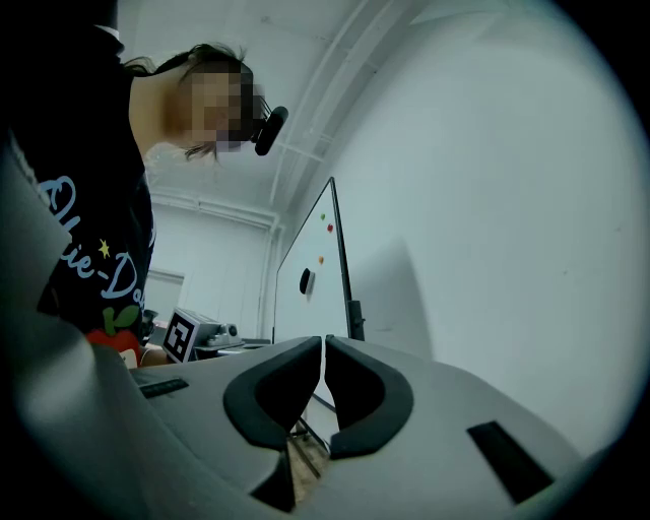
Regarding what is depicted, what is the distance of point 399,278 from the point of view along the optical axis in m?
0.664

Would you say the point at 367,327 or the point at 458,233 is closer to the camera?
the point at 458,233

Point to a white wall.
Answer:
(488, 203)

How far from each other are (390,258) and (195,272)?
7.785 feet

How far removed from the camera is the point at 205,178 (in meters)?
2.162

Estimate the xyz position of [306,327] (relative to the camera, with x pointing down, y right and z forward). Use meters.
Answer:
(0.298, -0.088, 0.618)

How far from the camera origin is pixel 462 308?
0.399m

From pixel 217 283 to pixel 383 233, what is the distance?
212.9 cm

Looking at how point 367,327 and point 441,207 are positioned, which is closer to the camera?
point 441,207

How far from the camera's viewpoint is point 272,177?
2438 mm

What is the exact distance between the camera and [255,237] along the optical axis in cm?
240.6

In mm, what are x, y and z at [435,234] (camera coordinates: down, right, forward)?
(-96, 437, 540)

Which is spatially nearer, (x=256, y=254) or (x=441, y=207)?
(x=441, y=207)

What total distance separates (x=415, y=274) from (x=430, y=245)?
5.34 inches

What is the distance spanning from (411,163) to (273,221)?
2.089 meters

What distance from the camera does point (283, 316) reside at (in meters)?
1.012

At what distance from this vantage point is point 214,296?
5.721 ft

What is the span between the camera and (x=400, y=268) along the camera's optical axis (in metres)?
0.669
